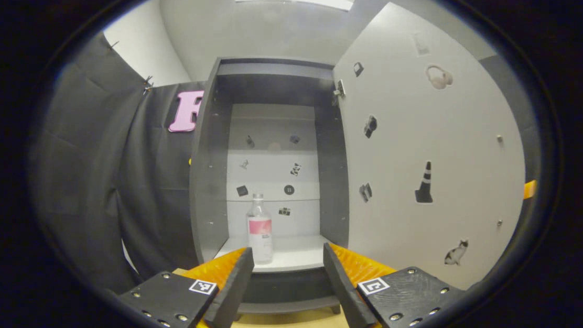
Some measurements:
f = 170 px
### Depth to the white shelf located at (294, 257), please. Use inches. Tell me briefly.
About 16.8 inches from the camera.

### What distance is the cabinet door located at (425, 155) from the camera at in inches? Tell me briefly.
It's 7.1 inches away.

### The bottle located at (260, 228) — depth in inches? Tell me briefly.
It's roughly 14.8 inches from the lens.

